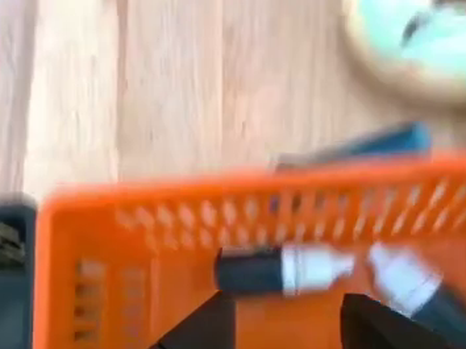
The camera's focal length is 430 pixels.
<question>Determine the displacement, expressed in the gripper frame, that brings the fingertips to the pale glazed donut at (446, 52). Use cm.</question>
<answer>right: 5.9 cm, then up: 6.3 cm, then forward: 6.5 cm</answer>
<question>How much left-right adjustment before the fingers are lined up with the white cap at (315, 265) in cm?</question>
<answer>right: 1.4 cm</answer>
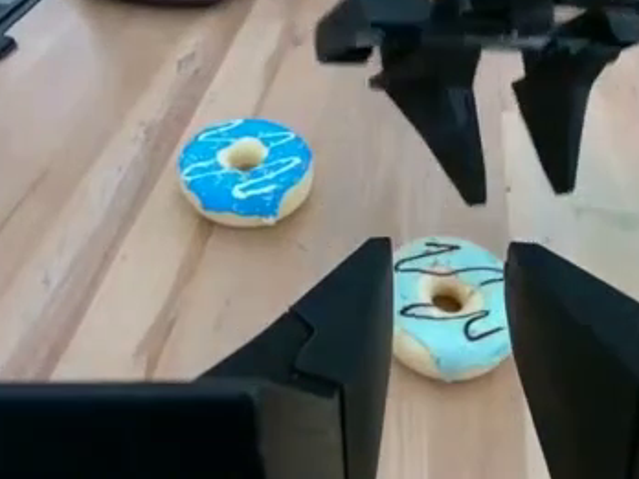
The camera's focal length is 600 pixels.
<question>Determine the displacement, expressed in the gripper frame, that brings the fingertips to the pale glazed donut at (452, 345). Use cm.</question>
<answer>right: 2.0 cm, then down: 13.2 cm, then forward: 14.8 cm</answer>
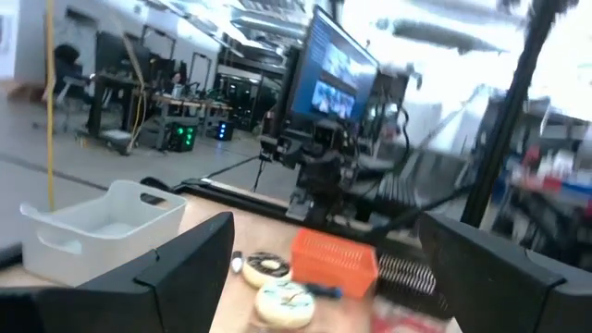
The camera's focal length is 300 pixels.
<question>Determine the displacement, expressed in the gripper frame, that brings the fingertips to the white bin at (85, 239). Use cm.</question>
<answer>left: 26.3 cm, then down: 14.2 cm, then forward: 20.5 cm</answer>
